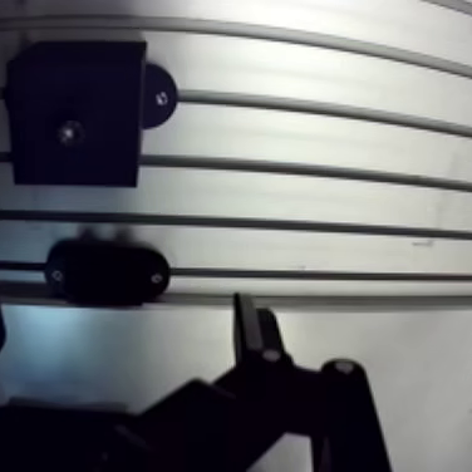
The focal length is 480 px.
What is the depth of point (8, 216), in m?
0.364
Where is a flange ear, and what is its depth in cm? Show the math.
Pixel: (161, 91)
Edges: (158, 126), (163, 68)
Span in pixels = √((163 - 158)² + (126 - 68)²) = 58 px
Physical span ≈ 3.9 cm
Distance = focal length · physical span / span in pixels = 480 · 3.9 / 58 = 32.3 cm
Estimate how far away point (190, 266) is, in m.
0.400
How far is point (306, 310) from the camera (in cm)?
42.6
